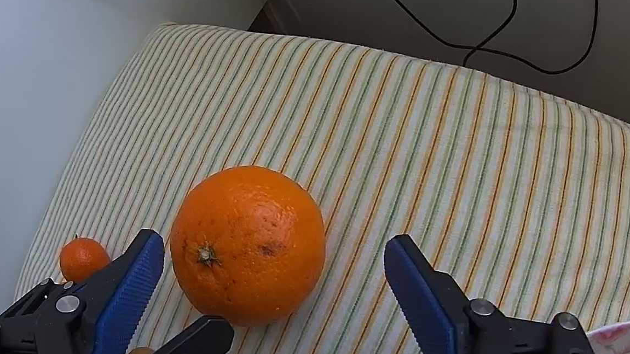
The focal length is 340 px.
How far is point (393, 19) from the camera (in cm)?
34.7
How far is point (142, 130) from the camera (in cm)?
25.2
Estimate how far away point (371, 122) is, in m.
0.17
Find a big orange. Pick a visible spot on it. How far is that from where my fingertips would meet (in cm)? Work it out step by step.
Where the fingertips would meet: at (272, 241), depth ~ 12.9 cm
Big orange: at (248, 240), depth ~ 12.4 cm
Ahead = object depth - fingertip depth = 12.4 - 12.9 = -0.5 cm
Right of the fingertips ~ -0.9 cm
Down from the fingertips ~ -0.2 cm
Straight-line distance = sqrt(ahead**2 + right**2 + down**2) = sqrt((-0.5)**2 + (-0.9)**2 + (-0.2)**2) = 1.0 cm
